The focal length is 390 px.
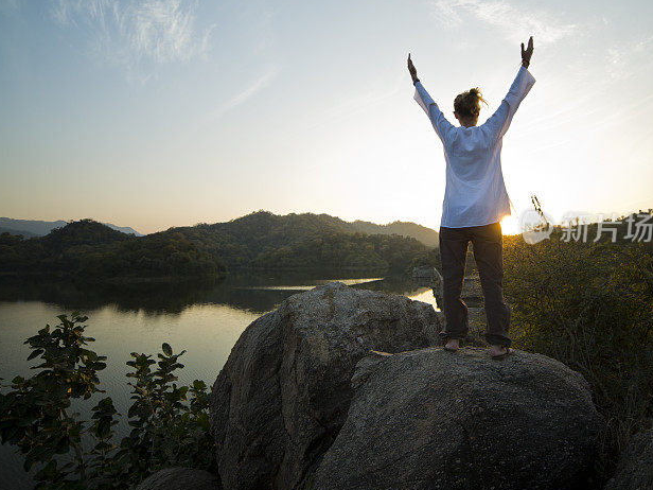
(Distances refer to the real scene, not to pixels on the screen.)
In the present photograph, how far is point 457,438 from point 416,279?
57.0 meters

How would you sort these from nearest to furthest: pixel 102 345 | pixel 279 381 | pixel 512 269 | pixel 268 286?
1. pixel 279 381
2. pixel 512 269
3. pixel 102 345
4. pixel 268 286

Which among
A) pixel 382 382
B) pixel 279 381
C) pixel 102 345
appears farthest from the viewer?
pixel 102 345

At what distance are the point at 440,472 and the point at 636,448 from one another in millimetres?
1261

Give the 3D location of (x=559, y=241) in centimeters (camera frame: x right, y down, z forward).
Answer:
(329, -6, 550)

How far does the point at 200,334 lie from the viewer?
27788 mm

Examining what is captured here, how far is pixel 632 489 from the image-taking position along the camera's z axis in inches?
88.6

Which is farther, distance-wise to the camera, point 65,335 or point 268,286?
point 268,286

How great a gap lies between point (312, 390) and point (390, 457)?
133 cm

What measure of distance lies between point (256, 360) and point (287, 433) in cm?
92

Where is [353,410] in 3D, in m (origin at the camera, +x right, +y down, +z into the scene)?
(0.23, 1.38, 3.34)

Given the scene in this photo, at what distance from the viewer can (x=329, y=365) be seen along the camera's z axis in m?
3.99

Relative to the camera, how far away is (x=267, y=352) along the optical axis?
4.73 metres

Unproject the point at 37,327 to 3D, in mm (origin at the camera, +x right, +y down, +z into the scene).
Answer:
(-21695, 6134, 30176)

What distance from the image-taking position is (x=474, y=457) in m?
2.47

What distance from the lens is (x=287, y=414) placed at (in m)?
4.20

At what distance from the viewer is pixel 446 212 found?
375cm

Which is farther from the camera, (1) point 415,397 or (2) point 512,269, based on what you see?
(2) point 512,269

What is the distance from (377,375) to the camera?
3549 mm

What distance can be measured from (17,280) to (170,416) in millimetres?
86197

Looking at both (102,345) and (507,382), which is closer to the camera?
(507,382)

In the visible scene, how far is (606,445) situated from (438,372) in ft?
4.40

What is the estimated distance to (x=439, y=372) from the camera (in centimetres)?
310
